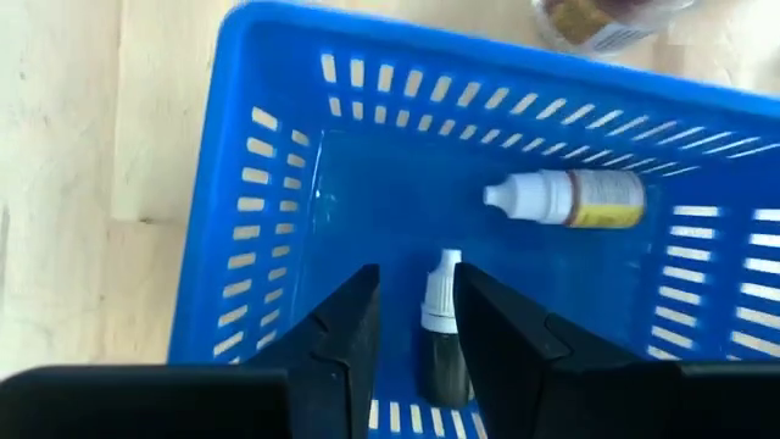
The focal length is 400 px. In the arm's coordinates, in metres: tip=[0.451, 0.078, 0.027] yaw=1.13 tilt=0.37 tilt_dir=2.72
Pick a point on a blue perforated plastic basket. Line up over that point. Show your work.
Blue perforated plastic basket: pixel (263, 183)
Where the gripper would land: (418, 273)
Offset right in the image ≈ -0.044 m
Offset up in the image ≈ 0.027 m
Image right, in the arm's axes = (cos(yaw), sin(yaw)) = (cos(1.13), sin(1.13)) = (0.427, 0.904)
Image up, in the arm's axes = (-sin(yaw), cos(yaw)) = (-0.904, 0.427)
Move = offset right × image right + offset up × image up = -0.044 × (0.427, 0.904) + 0.027 × (-0.904, 0.427) = (-0.043, -0.028) m
New position = tip + move = (0.451, 0.078) + (-0.043, -0.028) = (0.408, 0.050) m
Length of the move = √((-0.043)² + (-0.028)²) = 0.051 m
Lined up before moving (within 0.02 m)? 0.051 ≥ 0.02, so no
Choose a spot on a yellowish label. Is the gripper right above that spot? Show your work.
Yellowish label: pixel (607, 211)
Where the gripper would land: (418, 273)
Offset right in the image ≈ 0.058 m
Offset up in the image ≈ 0.021 m
Image right, in the arm's axes = (cos(yaw), sin(yaw)) = (cos(1.13), sin(1.13)) = (0.427, 0.904)
Image up, in the arm's axes = (-sin(yaw), cos(yaw)) = (-0.904, 0.427)
Move = offset right × image right + offset up × image up = 0.058 × (0.427, 0.904) + 0.021 × (-0.904, 0.427) = (0.006, 0.061) m
New position = tip + move = (0.451, 0.078) + (0.006, 0.061) = (0.457, 0.139) m
Length of the move = √(0.006² + 0.061²) = 0.061 m
Lined up (within 0.02 m)? 0.061 ≥ 0.02, so no
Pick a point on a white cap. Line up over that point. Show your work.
White cap: pixel (444, 323)
Where the gripper would land: (418, 273)
Offset right in the image ≈ 0.007 m
Offset up in the image ≈ -0.014 m
Image right, in the arm's axes = (cos(yaw), sin(yaw)) = (cos(1.13), sin(1.13)) = (0.427, 0.904)
Image up, in the arm's axes = (-sin(yaw), cos(yaw)) = (-0.904, 0.427)
Move = offset right × image right + offset up × image up = 0.007 × (0.427, 0.904) + (-0.014) × (-0.904, 0.427) = (0.016, 0.000) m
New position = tip + move = (0.451, 0.078) + (0.016, 0.000) = (0.467, 0.078) m
Length of the move = √(0.016² + 0.000²) = 0.016 m
Lined up before moving (within 0.02 m)? 0.016 < 0.02, so yes
